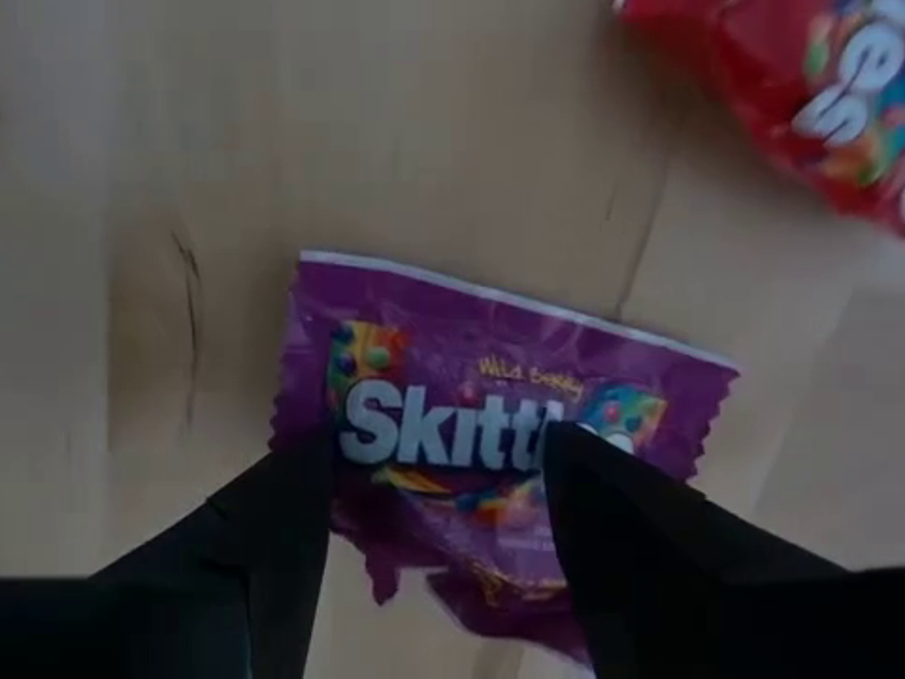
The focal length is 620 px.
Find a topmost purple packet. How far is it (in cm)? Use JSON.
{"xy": [432, 361], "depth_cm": 10.3}
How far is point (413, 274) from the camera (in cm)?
10.1
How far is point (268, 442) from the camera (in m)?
0.107
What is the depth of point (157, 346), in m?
0.105
